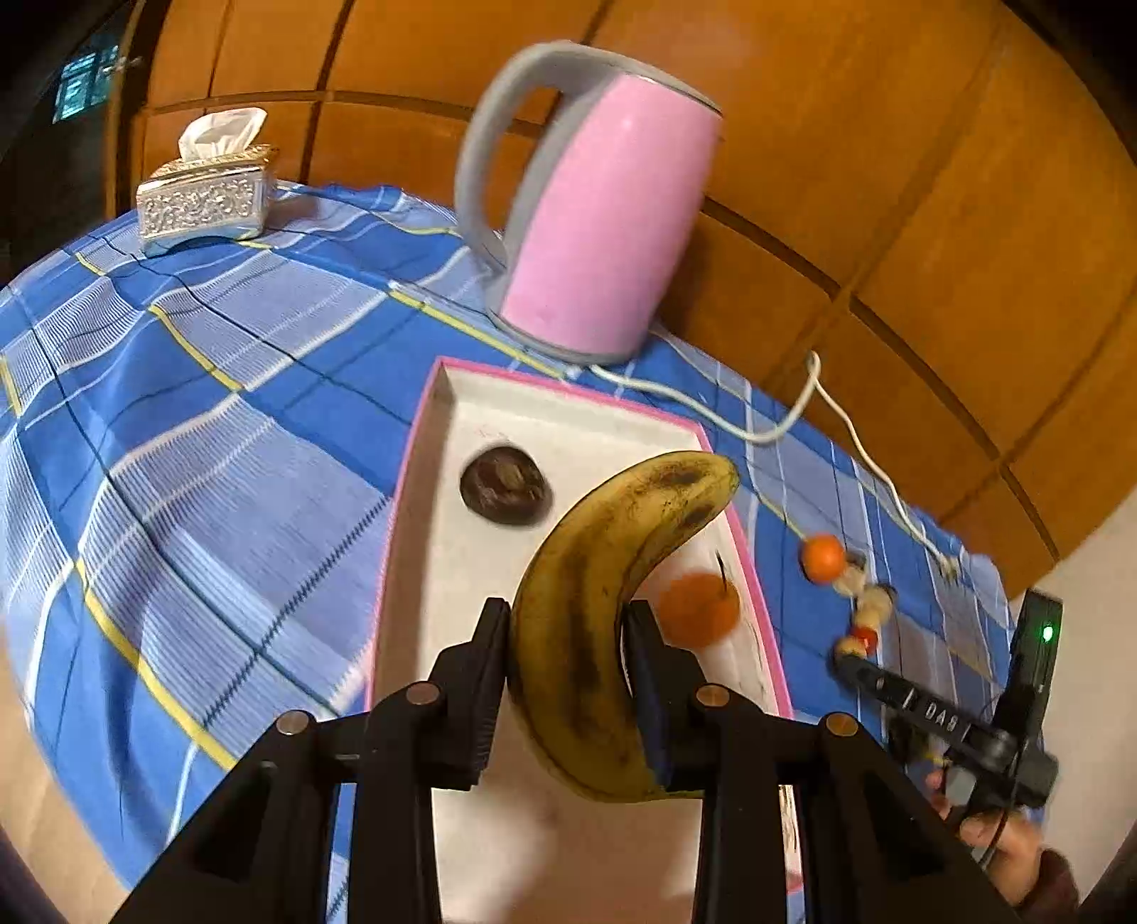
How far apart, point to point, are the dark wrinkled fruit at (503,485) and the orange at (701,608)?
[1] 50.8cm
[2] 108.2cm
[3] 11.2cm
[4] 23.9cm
[3] 11.2cm
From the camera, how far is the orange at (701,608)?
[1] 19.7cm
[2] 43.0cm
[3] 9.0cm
[1] 19.7cm
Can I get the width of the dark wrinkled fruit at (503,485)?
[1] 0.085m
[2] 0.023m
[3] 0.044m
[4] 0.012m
[3] 0.044m
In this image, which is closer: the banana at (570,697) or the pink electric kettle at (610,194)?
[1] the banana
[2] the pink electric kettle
[1] the banana
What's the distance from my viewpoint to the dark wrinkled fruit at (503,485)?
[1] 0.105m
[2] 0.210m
[2] 0.210m
